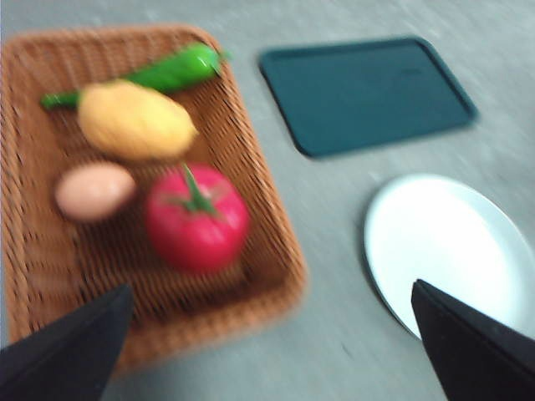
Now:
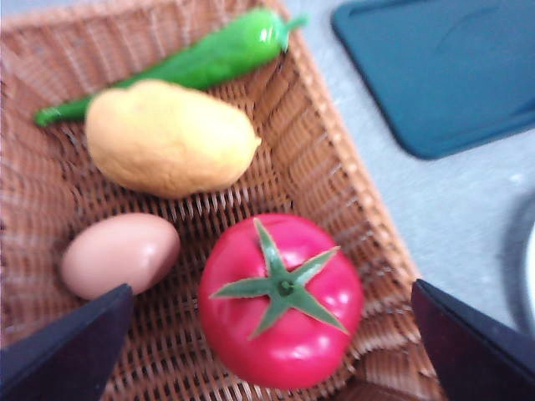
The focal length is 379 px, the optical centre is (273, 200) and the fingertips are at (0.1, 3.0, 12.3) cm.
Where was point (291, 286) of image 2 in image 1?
[202, 201]
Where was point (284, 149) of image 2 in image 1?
[213, 139]
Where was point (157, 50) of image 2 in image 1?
[131, 66]
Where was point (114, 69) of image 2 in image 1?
[99, 77]
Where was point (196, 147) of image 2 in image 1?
[153, 127]
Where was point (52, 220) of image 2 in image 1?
[49, 167]
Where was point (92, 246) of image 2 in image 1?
[78, 180]
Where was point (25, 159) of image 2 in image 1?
[35, 127]
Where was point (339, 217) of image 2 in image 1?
[243, 181]
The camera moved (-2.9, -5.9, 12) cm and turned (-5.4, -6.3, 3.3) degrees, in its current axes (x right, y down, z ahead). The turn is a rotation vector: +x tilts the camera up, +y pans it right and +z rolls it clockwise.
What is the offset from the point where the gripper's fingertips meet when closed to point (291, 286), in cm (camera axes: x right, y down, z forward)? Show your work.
Match in image 1: (202, 201)
Lens distortion: small
Corrected for the turn = (202, 201) rotated by (5.4, 6.3, -3.3) degrees = (243, 168)
Shift in y = 168 - 286 = -118 px
Pixels from centre = 168 - 200 = -32 px
Depth = (focal length × move down - pixels from centre × move ahead) / shift = (379 × (-5.9) - (-32) × 12) / (-118) = (-2236.1 - (-384)) / (-118) = -1852.1 / (-118) = 15.7 cm
Right of the camera = (x - centre x) × depth / focal length = (291 - 273) × 15.7 / 379 = 0.7 cm
Down from the camera = (y - centre y) × depth / focal length = (286 - 200) × 15.7 / 379 = 3.6 cm
Offset = (right, down, depth) - fingertips = (0.7, 3.6, 15.7) - (0.1, 3.0, 12.3) = (0.6, 0.6, 3.4) cm
Between the fingers? no
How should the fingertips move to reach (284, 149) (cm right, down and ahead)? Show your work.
Match in image 1: (213, 139)
Lens distortion: small
Corrected for the turn = (213, 139) rotated by (5.4, 6.3, -3.3) degrees = (250, 105)
Shift in y = 105 - 149 = -44 px
Pixels from centre = 105 - 200 = -95 px
Depth = (focal length × move down - pixels from centre × move ahead) / shift = (379 × (-5.9) - (-95) × 12) / (-44) = (-2236.1 - (-1140)) / (-44) = -1096.1 / (-44) = 24.9 cm
Right of the camera = (x - centre x) × depth / focal length = (284 - 273) × 24.9 / 379 = 0.7 cm
Down from the camera = (y - centre y) × depth / focal length = (149 - 200) × 24.9 / 379 = -3.4 cm
Offset = (right, down, depth) - fingertips = (0.7, -3.4, 24.9) - (0.1, 3.0, 12.3) = (0.6, -6.4, 12.6) cm
Between the fingers? no
